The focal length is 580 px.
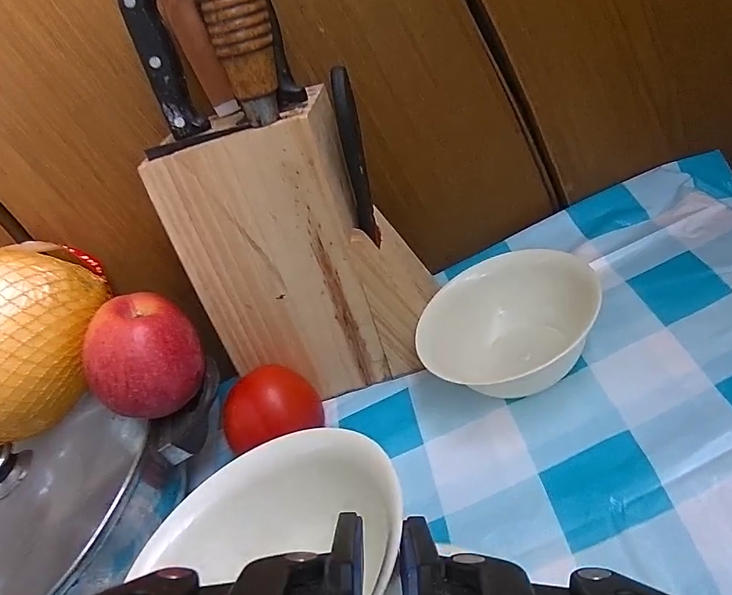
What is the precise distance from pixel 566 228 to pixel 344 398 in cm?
21.7

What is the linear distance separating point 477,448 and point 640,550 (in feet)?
0.394

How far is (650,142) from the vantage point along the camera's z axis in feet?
1.426

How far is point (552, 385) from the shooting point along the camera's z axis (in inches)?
13.27

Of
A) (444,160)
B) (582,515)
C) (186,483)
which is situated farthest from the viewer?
(444,160)

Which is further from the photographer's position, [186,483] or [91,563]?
[186,483]

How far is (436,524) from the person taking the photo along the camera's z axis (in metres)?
0.300

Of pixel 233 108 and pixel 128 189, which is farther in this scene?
pixel 128 189

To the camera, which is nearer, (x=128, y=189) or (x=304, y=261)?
(x=304, y=261)

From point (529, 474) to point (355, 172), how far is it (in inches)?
7.84

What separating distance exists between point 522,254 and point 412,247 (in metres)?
0.112

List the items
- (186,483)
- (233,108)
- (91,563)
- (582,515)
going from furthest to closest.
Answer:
(186,483), (233,108), (91,563), (582,515)

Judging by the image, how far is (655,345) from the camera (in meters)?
0.321

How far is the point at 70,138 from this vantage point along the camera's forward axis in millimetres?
380

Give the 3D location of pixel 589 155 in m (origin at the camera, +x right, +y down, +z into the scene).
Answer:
(0.177, -0.119, 0.437)

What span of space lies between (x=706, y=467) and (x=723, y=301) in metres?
0.124

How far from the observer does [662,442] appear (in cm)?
26.8

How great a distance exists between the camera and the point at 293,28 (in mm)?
369

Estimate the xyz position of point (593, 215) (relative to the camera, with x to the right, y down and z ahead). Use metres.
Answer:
(0.179, -0.070, 0.439)

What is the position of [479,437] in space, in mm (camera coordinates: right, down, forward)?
(67, 82, 334)

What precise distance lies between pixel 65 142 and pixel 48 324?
0.447 ft

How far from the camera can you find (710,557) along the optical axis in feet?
0.684

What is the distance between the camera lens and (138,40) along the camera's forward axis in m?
0.308
